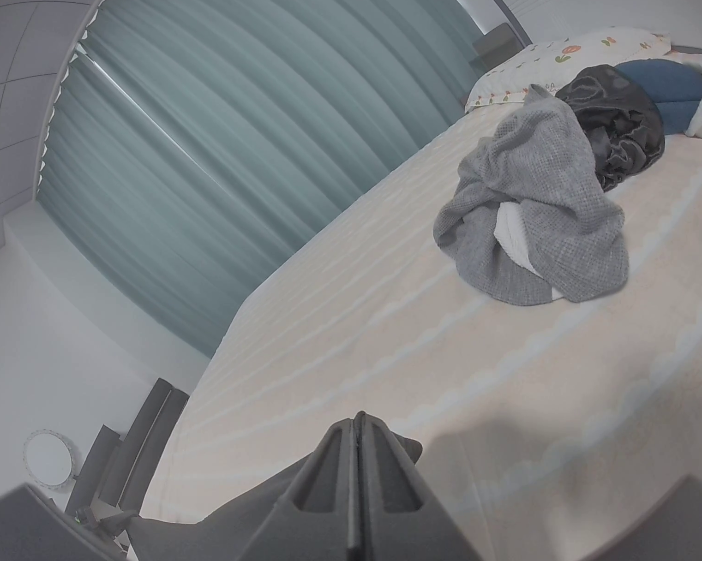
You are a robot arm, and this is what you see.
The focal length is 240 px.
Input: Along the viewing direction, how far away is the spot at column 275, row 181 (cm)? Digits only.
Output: 130.9
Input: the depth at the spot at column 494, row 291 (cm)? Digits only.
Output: 20.0
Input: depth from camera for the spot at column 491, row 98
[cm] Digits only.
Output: 64.8
